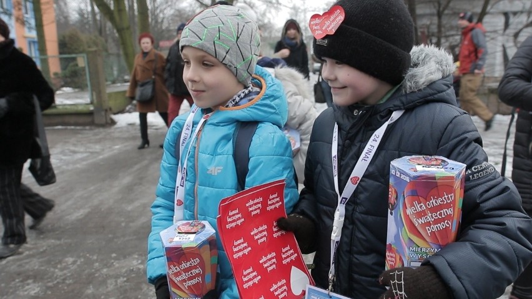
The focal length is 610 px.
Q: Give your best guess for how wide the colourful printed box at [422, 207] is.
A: It measures about 0.14 m.
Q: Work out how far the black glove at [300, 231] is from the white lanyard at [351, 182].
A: Approximately 0.16 m.
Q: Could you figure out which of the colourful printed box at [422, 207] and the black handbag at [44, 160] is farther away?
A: The black handbag is deeper.
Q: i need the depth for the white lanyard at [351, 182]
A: That's 1.28 m.
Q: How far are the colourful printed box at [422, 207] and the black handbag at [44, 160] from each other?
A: Roughly 2.07 m in a straight line.
